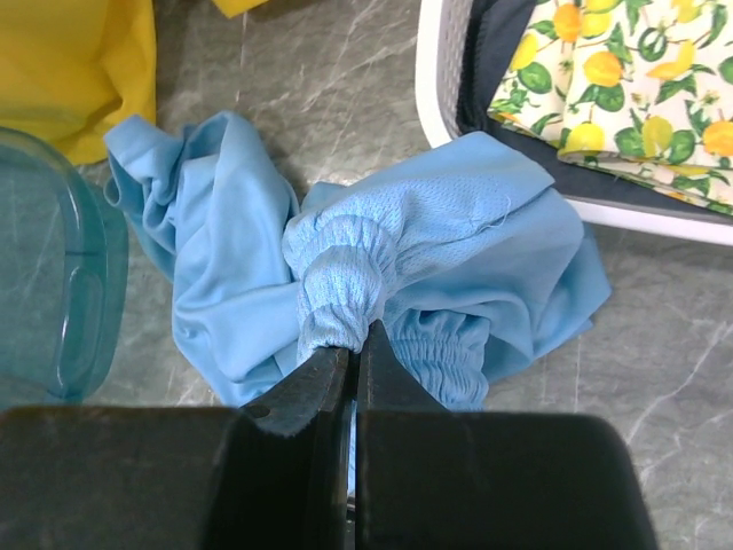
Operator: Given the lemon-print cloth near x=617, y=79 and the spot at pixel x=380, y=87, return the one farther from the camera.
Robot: The spot at pixel x=380, y=87
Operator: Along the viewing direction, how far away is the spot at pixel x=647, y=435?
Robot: About 31.3 cm
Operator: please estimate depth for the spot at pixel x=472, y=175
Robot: About 15.5 cm
